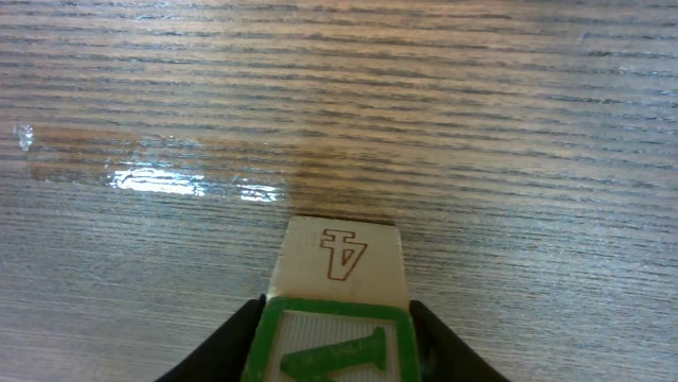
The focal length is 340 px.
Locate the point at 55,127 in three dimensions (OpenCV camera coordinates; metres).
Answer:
(-0.076, -0.017, 0.092)

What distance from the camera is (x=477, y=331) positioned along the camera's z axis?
117mm

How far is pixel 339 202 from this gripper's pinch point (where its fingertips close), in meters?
0.03

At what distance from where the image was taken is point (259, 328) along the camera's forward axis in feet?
0.23

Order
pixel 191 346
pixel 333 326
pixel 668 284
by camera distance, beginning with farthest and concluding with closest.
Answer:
pixel 191 346 → pixel 668 284 → pixel 333 326

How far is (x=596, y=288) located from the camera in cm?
10.2

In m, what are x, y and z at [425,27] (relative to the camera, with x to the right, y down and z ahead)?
(0.019, -0.034, 0.071)

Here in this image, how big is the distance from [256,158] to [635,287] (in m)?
0.12

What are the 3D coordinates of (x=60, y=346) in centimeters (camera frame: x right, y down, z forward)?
(-12.0, 6.8, 14.9)

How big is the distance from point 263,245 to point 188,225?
0.94 inches

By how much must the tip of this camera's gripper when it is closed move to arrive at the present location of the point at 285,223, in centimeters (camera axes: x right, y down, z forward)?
(-1.4, -2.5, 0.6)

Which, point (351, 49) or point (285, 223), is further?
point (285, 223)

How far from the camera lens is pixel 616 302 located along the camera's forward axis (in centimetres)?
10.4

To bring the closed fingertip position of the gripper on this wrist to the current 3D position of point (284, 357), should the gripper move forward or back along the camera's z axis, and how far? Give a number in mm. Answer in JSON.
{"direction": "back", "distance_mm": 31}

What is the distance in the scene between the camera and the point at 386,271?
0.08m

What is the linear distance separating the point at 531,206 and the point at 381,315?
5.0 centimetres

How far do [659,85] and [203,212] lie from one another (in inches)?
4.53

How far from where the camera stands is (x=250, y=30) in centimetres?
7.4

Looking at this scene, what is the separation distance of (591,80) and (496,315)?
0.248 ft

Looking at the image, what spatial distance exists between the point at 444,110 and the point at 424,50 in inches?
0.57

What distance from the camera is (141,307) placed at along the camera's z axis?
0.421 feet

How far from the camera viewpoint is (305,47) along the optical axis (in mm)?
75

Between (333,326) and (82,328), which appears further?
(82,328)

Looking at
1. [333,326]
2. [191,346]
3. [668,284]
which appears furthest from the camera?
[191,346]

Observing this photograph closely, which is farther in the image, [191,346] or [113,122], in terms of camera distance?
[191,346]

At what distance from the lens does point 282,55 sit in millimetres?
77

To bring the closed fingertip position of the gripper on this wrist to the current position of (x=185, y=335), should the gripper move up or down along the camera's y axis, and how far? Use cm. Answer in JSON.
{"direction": "down", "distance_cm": 2.3}
